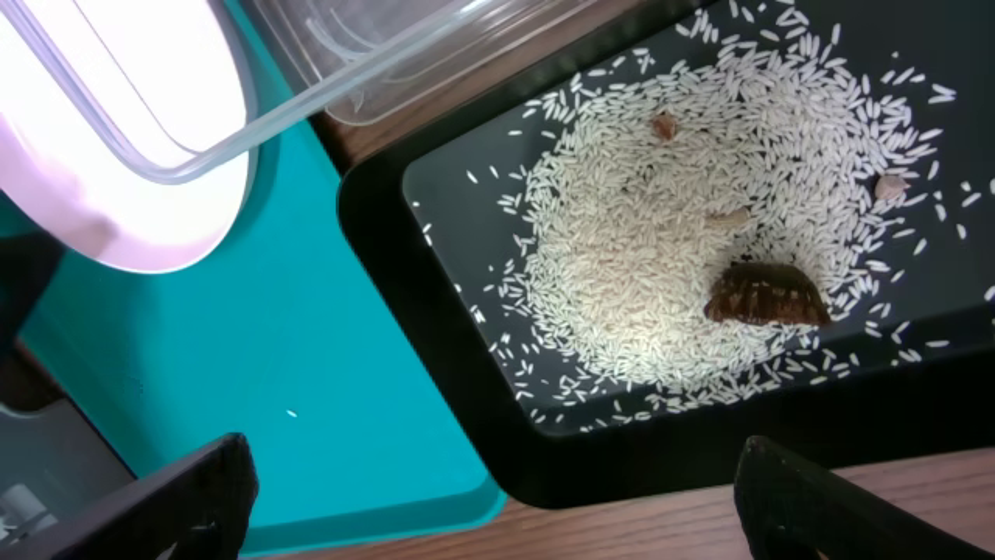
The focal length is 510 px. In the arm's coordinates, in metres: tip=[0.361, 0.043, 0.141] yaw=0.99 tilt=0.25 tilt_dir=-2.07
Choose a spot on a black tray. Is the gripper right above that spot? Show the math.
Black tray: pixel (882, 414)
Spot straight below the gripper: (576, 219)
Gap right in the image ≈ 0.134 m
Gap up in the image ≈ -0.070 m
Image right, in the arm's axes = (cos(yaw), sin(yaw)) = (cos(0.99), sin(0.99)) = (0.549, 0.836)
Image up, in the arm's axes = (-sin(yaw), cos(yaw)) = (-0.836, 0.549)
Move = gap right * image right + gap up * image up = 0.134 * (0.549, 0.836) + (-0.070) * (-0.836, 0.549) = (0.132, 0.074) m
Target = tip + move = (0.361, 0.043) + (0.132, 0.074) = (0.493, 0.117) m
Length of the move = sqrt(0.132^2 + 0.074^2) = 0.151 m
Lined up (within 0.02 m)? 0.151 >= 0.02, so no
